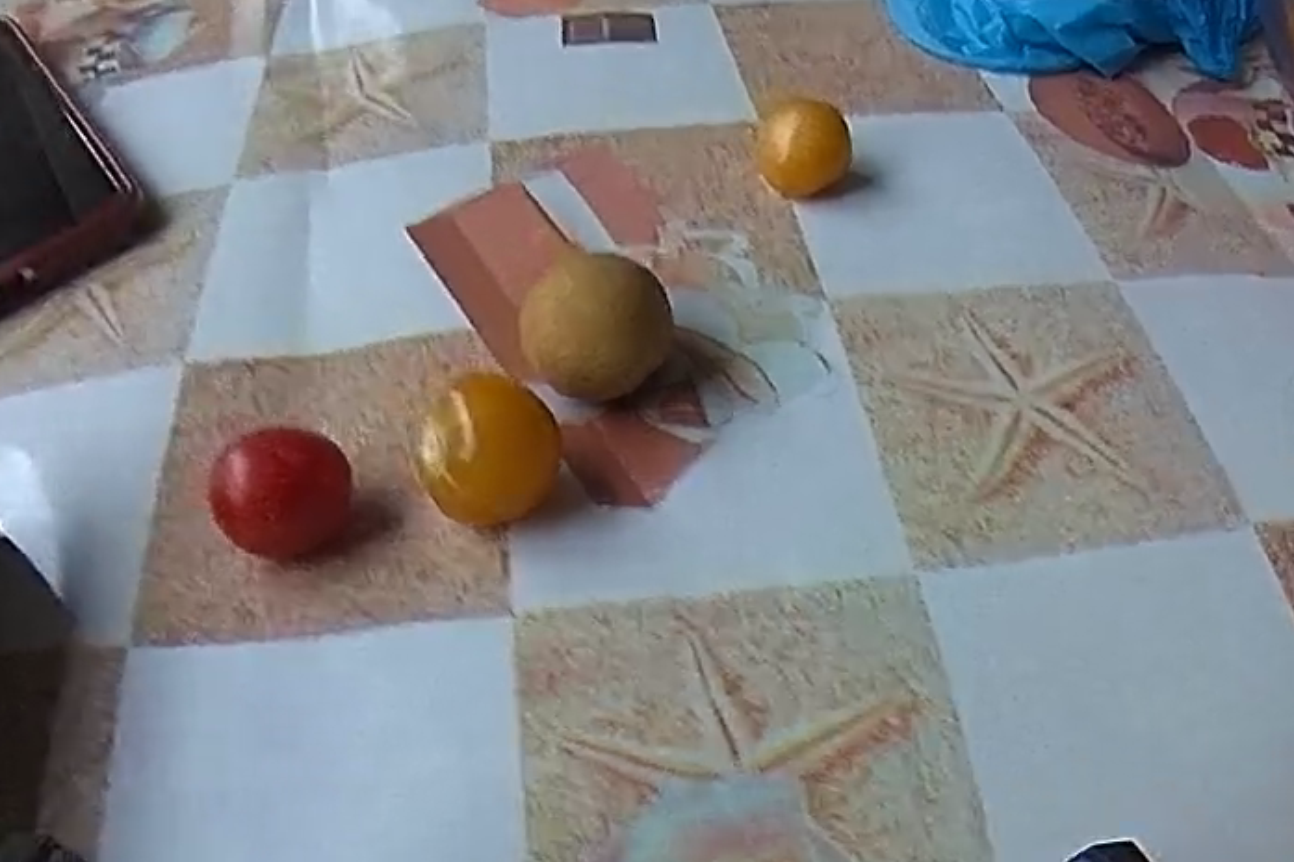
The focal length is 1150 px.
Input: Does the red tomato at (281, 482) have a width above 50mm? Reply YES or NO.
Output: NO.
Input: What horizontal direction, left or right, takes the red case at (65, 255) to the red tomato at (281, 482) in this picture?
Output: Right.
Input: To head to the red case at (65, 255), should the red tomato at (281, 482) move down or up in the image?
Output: Up.
